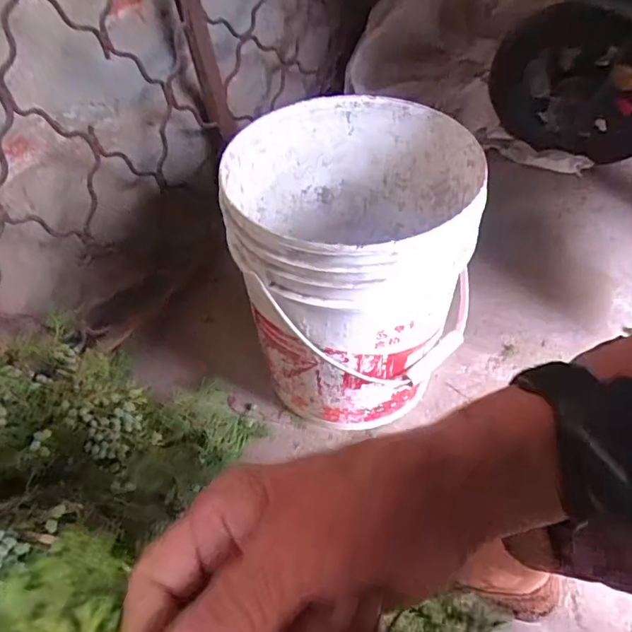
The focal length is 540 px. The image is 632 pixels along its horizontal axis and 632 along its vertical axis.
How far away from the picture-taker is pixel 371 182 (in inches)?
28.24

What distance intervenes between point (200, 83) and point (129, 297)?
363mm

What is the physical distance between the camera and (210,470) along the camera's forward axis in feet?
2.24

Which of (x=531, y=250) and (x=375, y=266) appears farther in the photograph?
(x=531, y=250)

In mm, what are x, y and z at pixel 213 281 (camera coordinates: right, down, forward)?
(-171, -57, 904)

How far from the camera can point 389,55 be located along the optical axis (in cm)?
105.8

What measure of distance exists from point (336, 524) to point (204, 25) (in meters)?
0.82

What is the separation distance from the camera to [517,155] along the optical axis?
40.26 inches

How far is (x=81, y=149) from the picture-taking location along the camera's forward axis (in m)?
0.81

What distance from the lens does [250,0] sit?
2.935 feet

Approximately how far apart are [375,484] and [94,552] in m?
0.49

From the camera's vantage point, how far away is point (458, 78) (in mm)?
1072

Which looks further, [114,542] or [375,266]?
[114,542]

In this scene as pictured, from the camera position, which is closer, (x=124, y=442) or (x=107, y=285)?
(x=124, y=442)

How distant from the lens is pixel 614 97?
85.3 centimetres

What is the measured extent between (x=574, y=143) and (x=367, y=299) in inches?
26.01

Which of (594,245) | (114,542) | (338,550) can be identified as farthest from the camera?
(594,245)

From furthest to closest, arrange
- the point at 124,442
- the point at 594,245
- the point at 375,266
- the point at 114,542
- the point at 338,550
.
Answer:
the point at 594,245
the point at 124,442
the point at 114,542
the point at 375,266
the point at 338,550

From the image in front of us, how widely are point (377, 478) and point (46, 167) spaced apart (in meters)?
0.79

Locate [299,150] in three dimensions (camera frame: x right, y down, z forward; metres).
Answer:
(-0.021, -0.210, 0.687)

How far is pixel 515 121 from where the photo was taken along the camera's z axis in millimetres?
986

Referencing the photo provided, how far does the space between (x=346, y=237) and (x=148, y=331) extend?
0.38 meters

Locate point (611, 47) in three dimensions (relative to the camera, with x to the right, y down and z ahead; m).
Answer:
(0.486, -0.441, 0.888)
